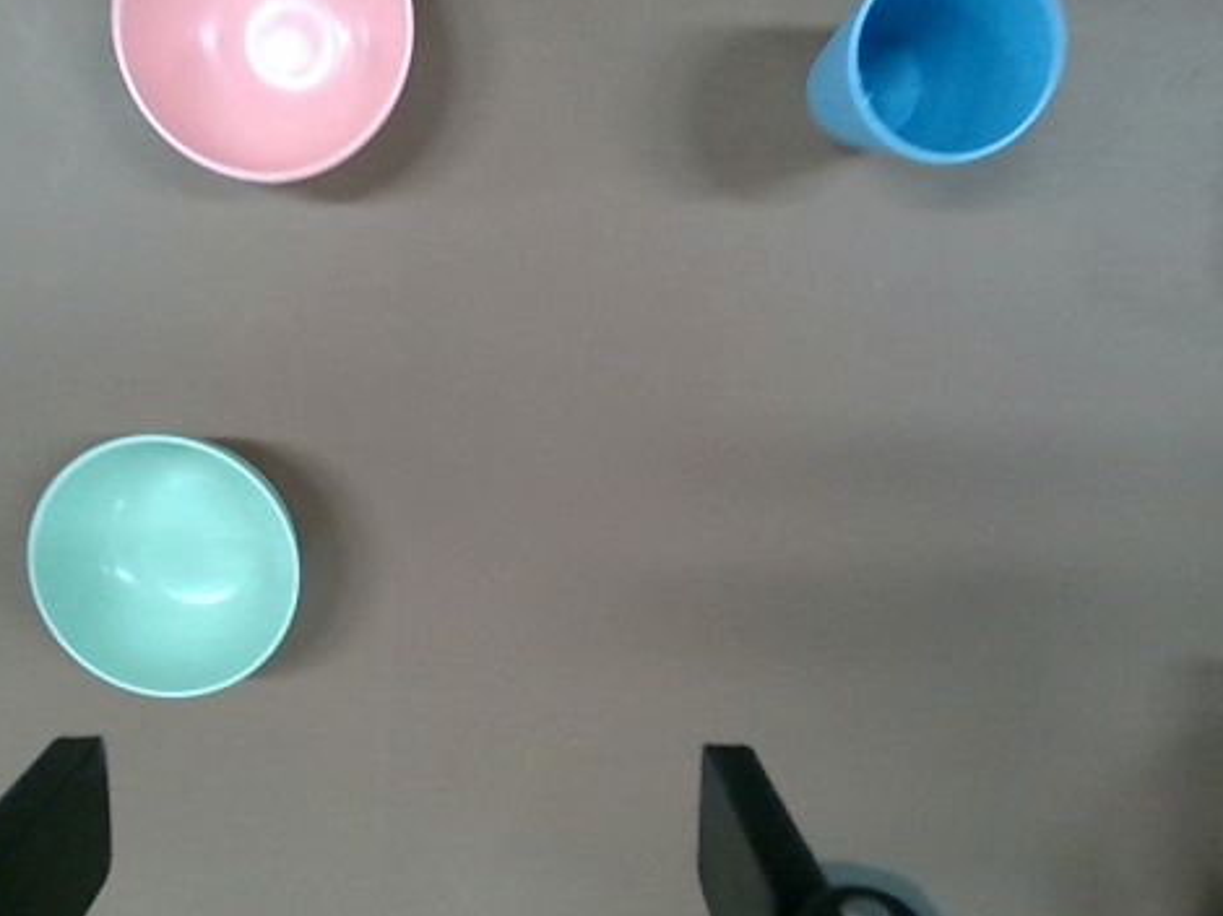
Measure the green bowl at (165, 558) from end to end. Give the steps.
Actual size ≈ 13.6 cm
Edges: (29, 565), (297, 565)
Apparent size = 297 - 29 = 268 px
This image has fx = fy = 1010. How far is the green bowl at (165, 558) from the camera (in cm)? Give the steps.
Distance = focal length · actual size / apparent size = 1010 · 13.6 / 268 = 51.3 cm
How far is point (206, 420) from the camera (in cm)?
53.8
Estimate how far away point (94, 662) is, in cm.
52.0
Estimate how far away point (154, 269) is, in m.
0.524
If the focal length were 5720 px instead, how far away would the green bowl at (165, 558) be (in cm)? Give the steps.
Distance = focal length · actual size / apparent size = 5720 · 13.6 / 268 = 290.3 cm
